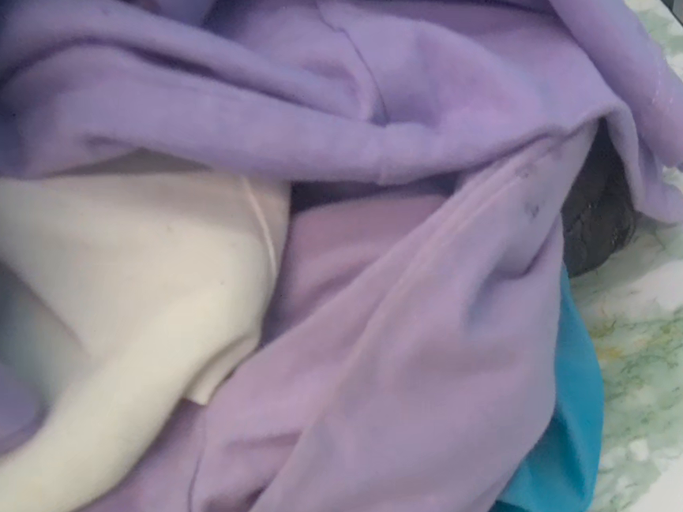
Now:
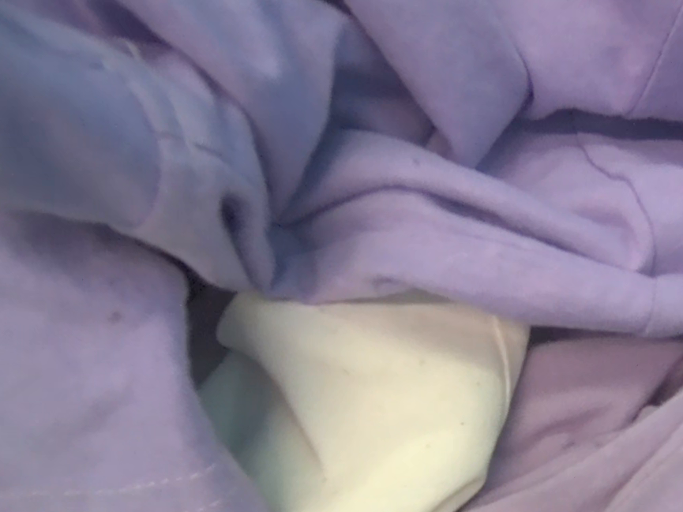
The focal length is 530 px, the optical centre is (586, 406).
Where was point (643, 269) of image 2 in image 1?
[372, 118]
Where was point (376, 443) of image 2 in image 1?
[135, 312]
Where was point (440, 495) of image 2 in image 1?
[210, 351]
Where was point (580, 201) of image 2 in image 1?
[303, 56]
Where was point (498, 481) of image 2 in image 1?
[273, 336]
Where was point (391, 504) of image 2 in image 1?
[161, 364]
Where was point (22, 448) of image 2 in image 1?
out of view
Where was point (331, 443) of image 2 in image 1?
[87, 319]
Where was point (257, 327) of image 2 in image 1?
out of view
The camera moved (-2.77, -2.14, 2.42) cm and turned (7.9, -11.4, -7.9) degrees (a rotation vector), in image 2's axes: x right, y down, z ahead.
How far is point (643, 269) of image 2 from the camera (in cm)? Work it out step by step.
Match in image 1: (372, 118)
Lens distortion: small, but non-square pixels can throw off triangulation
Depth by eye ~ 11.1 cm
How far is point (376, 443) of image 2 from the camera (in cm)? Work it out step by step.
Match in image 1: (135, 312)
Lens distortion: small
With the camera's turn undone = (135, 312) rotated by (-7.9, 11.4, 7.9) degrees = (308, 348)
Parallax in y = 348 - 443 = -95 px
Pixels from centre = 348 - 406 = -58 px
Depth = (focal length * move down - pixels from centre * move ahead) / parallax = (530 * (-2.14) - (-58) * 2.42) / (-95) = (-1134.2 - (-140.36)) / (-95) = -993.84 / (-95) = 10.5 cm
